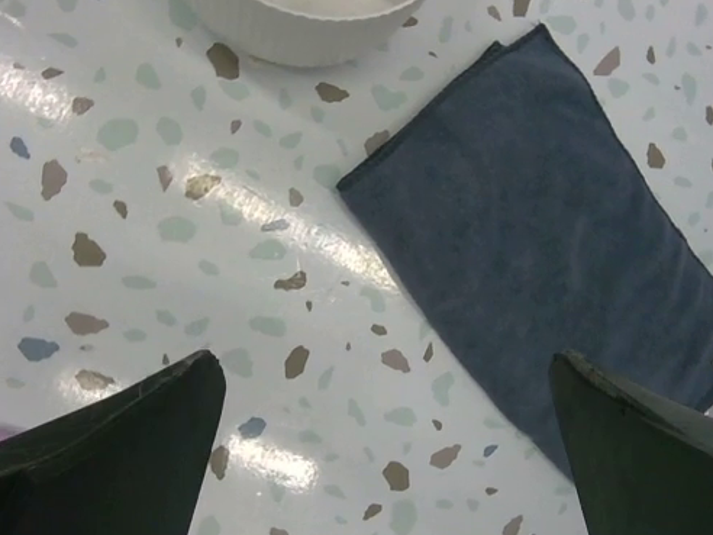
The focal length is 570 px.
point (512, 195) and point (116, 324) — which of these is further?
point (512, 195)

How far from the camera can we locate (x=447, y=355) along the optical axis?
1.183ft

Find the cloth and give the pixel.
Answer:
(552,235)

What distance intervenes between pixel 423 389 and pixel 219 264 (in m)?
0.146

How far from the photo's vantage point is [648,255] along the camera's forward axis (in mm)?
383

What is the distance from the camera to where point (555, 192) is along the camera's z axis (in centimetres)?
36.4

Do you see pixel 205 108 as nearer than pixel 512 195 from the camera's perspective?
Yes

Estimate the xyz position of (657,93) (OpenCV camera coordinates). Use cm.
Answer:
(21.4, -12.4, 39.5)

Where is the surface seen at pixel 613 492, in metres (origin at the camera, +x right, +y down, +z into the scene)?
(0.048, 0.042, 0.102)

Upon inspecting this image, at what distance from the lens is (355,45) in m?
0.280

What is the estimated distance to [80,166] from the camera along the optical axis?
1.014 ft

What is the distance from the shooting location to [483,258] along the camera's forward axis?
1.159ft

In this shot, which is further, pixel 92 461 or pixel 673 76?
pixel 673 76

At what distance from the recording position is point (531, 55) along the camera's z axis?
0.354m

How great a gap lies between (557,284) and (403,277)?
10.6 centimetres

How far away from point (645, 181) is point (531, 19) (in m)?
0.135

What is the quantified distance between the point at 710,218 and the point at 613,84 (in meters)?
0.126

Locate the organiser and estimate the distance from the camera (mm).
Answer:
(294, 41), 273 mm

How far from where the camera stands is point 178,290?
12.68 inches
